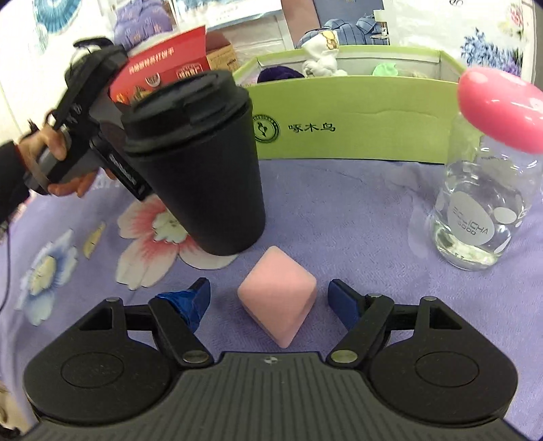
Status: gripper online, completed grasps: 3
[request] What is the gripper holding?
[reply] The gripper isn't holding anything; a small pink block sits between its open fingers.
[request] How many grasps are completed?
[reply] The status shows 3 completed grasps.
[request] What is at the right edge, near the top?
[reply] It is a clear glass jar with a pink lid.
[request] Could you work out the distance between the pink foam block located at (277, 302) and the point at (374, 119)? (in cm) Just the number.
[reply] 18.0
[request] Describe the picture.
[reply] A black gripper reaches toward a small pink block on a purple floral cloth, with a black lidded cup, a clear jar with a pink lid and a green box behind it.
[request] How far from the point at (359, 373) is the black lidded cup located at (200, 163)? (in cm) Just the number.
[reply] 11.6
